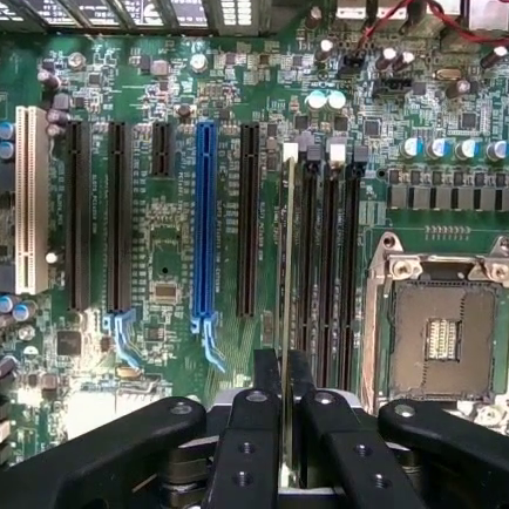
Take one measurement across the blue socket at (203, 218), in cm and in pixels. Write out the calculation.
True size ≈ 10.8 cm
Edges: (200, 121), (208, 361)
Size in pixels = √((208 - 200)² + (361 - 121)²) = 240 px
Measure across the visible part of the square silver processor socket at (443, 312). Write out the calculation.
True size ≈ 7.1 cm
Edges: (441, 400), (445, 254)
Size in pixels = √((445 - 441)² + (400 - 254)²) = 146 px
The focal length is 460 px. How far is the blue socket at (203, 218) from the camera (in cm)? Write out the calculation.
Distance from the camera = focal length × true size / size in pixels = 460 × 10.8 / 240 = 20.7 cm
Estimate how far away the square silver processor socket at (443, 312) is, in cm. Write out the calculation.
Distance from the camera = focal length × true size / size in pixels = 460 × 7.1 / 146 = 22.4 cm
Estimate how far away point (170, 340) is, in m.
0.224
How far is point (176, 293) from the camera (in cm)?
22.2
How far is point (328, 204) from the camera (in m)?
0.215
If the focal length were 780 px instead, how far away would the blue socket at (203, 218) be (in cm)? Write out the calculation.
Distance from the camera = focal length × true size / size in pixels = 780 × 10.8 / 240 = 35.1 cm
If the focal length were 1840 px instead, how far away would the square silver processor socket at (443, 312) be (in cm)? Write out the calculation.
Distance from the camera = focal length × true size / size in pixels = 1840 × 7.1 / 146 = 89.5 cm
